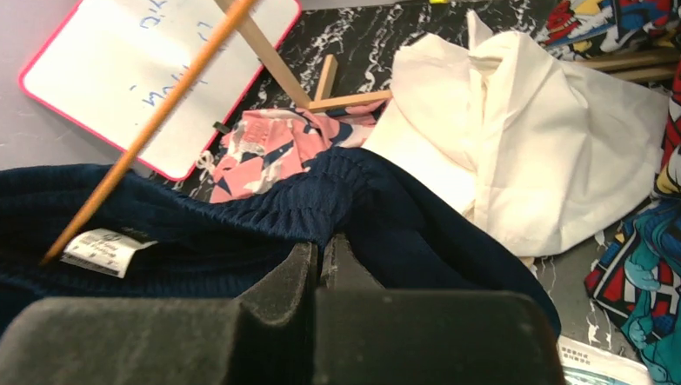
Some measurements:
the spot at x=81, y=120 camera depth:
62.4 cm
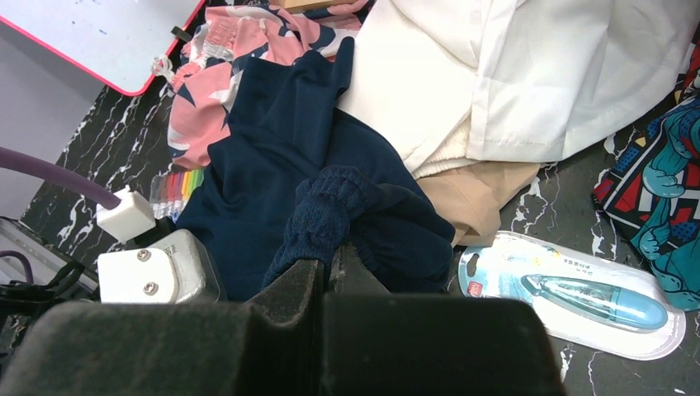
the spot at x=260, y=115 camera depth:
39.7 cm
